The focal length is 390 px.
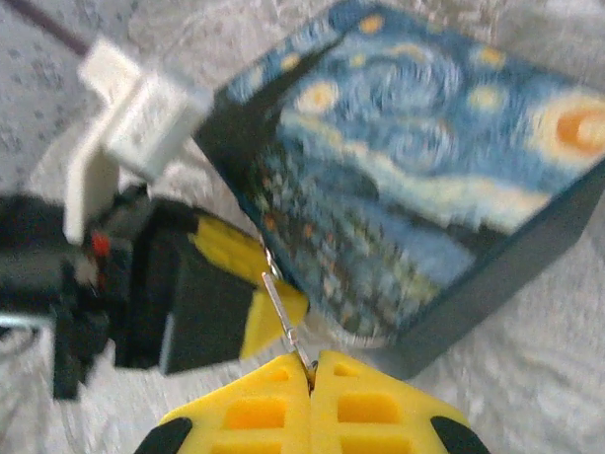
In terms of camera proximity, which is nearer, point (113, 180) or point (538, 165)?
point (538, 165)

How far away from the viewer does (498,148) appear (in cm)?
14.0

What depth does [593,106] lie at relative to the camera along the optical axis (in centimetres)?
13.5

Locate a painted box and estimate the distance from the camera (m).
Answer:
(414, 170), 0.149 m

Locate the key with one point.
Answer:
(282, 310)

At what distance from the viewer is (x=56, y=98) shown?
0.60 metres

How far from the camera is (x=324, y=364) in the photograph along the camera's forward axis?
0.277ft

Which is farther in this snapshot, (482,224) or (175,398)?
(175,398)

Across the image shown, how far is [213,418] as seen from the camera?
2.53 inches

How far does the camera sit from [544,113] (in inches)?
5.53

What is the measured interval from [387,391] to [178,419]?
1.48 inches

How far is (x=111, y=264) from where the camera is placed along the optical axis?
14.0 centimetres

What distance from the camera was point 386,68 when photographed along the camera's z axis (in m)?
0.18

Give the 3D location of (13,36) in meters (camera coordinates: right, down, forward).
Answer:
(-0.409, -0.270, 0.546)

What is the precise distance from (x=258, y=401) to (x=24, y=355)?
43.8cm

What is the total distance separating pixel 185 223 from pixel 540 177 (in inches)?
5.88

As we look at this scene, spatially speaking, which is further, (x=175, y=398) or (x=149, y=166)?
(x=175, y=398)

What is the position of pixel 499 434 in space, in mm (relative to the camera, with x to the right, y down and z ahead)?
(91, 96, 174)

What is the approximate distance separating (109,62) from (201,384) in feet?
0.70
